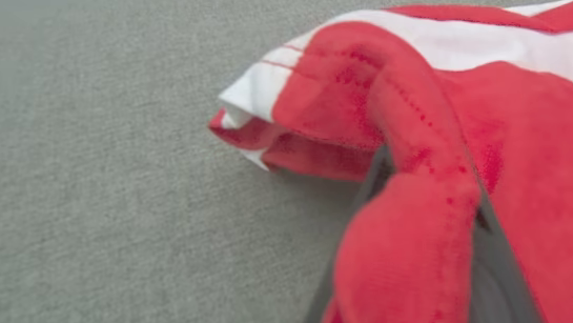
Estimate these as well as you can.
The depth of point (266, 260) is 17 centimetres.
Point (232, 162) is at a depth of 20 centimetres.
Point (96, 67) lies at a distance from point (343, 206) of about 14 centimetres.
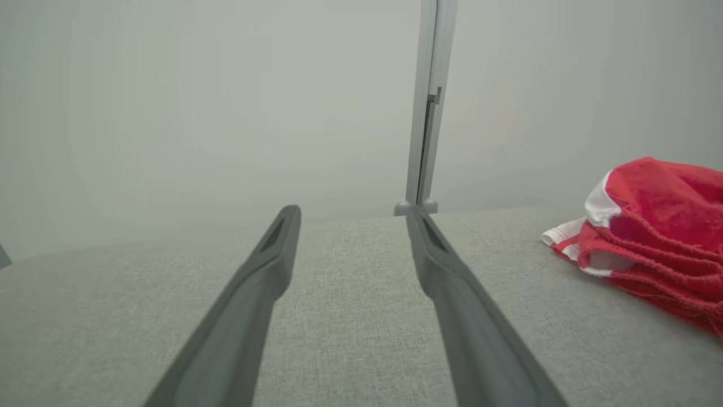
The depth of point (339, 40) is 53 centimetres.
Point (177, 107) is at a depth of 54 centimetres.
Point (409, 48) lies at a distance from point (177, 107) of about 47 centimetres.
